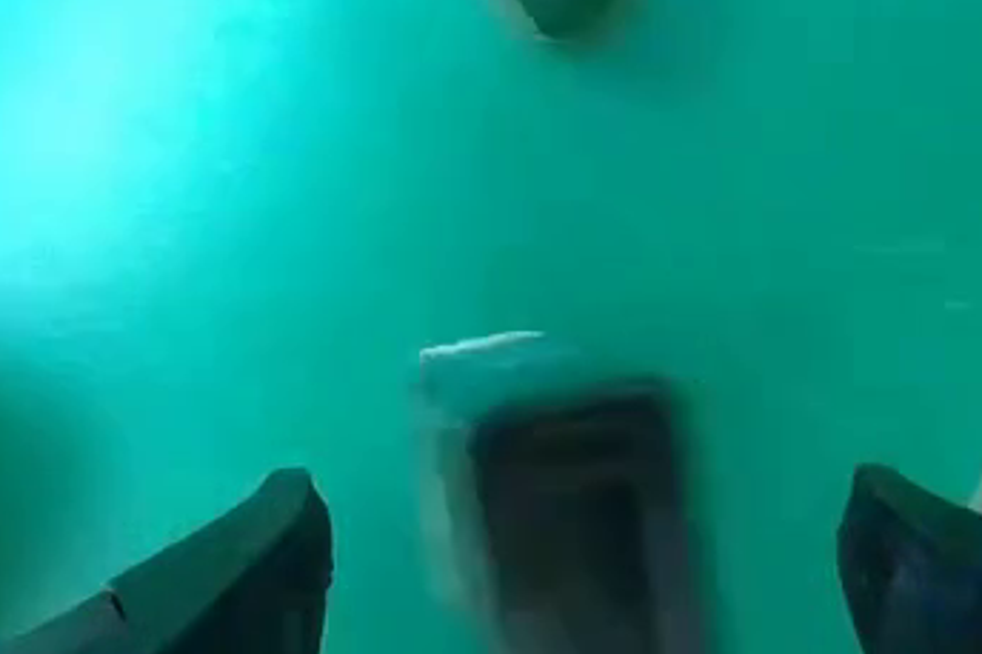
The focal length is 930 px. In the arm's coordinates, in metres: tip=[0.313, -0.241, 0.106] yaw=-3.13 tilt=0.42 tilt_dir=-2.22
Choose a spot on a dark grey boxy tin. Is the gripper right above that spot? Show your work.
Dark grey boxy tin: at (572, 584)
Going straight down, the gripper lands at: (557, 504)
Gap right in the image: about 0.002 m
Gap up in the image: about -0.010 m
Image right, in the arm's axes = (cos(yaw), sin(yaw)) = (cos(-3.13), sin(-3.13)) = (-1.000, -0.012)
Image up, in the arm's axes = (-sin(yaw), cos(yaw)) = (0.012, -1.000)
Move = gap right * image right + gap up * image up = 0.002 * (-1.000, -0.012) + (-0.010) * (0.012, -1.000) = (-0.002, 0.010) m
Target = tip + move = (0.313, -0.241) + (-0.002, 0.010) = (0.311, -0.231) m
Length of the move = sqrt((-0.002)^2 + 0.010^2) = 0.010 m
Lined up (within 0.02 m)? 0.010 < 0.02, so yes
